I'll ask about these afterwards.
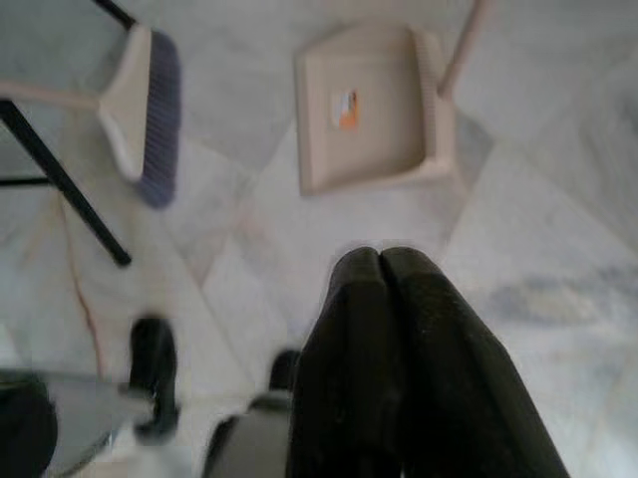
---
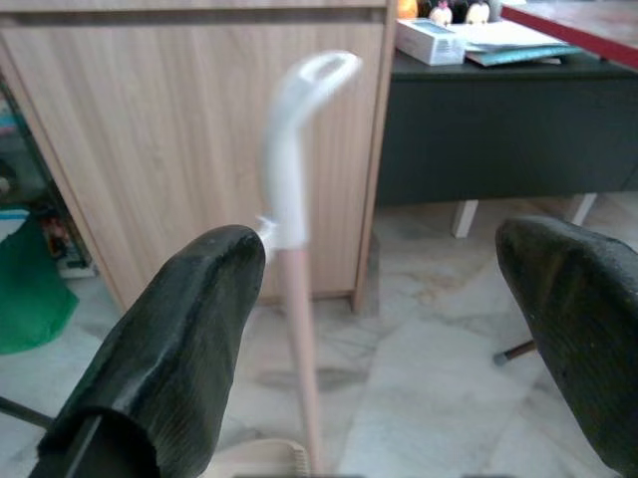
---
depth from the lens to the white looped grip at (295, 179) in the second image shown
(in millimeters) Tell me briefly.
217 millimetres, roughly.
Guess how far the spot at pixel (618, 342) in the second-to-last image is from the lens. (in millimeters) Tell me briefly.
Estimated at 628 millimetres.
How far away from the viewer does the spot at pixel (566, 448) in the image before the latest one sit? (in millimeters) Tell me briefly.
614 millimetres.
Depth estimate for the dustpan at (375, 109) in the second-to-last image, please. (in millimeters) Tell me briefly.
Depth: 674 millimetres.
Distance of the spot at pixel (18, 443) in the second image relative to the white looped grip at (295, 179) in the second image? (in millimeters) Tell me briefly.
About 923 millimetres, straight-line.
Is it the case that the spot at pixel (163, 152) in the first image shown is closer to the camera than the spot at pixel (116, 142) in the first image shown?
nope
